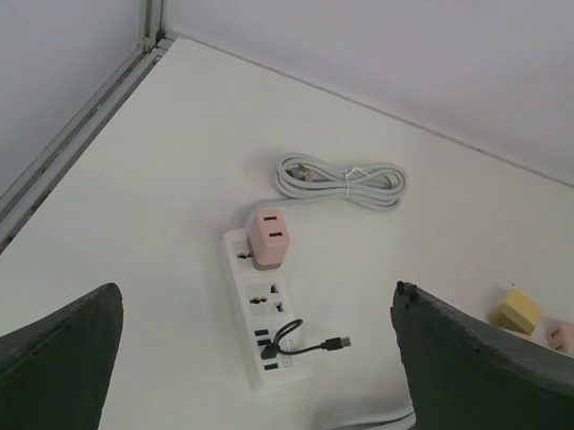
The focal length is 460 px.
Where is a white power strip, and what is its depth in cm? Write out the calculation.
Position in the image: (257, 290)
Endpoints: (243, 229), (283, 390)
Size in pixels = sqrt((283 - 243)**2 + (390 - 229)**2) = 166 px
Physical size ~ 15.8 cm
Distance from the camera = focal length * physical size / size in pixels = 460 * 15.8 / 166 = 43.8 cm
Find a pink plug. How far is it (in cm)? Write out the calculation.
Position in the image: (267, 236)
Endpoints: (260, 210), (276, 268)
Size in pixels = sqrt((276 - 260)**2 + (268 - 210)**2) = 60 px
Physical size ~ 5.6 cm
Distance from the camera = focal length * physical size / size in pixels = 460 * 5.6 / 60 = 42.9 cm
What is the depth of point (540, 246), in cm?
60.4
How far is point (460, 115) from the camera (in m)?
0.69
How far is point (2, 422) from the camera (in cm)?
8.0
